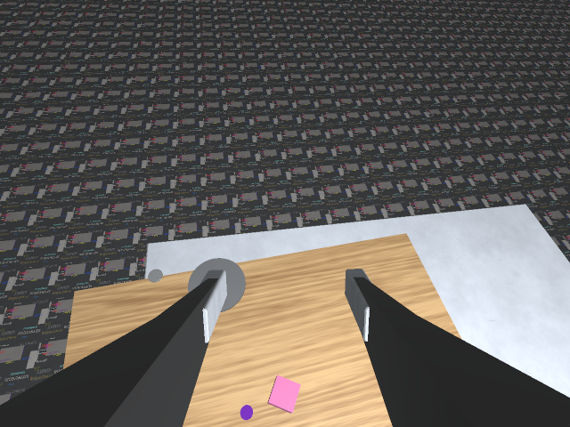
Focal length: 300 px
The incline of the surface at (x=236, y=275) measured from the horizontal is 0°.
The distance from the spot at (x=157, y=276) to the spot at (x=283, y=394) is 10.6 inches.
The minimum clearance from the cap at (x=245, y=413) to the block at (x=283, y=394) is 0.8 inches.
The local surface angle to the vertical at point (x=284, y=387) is 90°.
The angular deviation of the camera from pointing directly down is 35°.
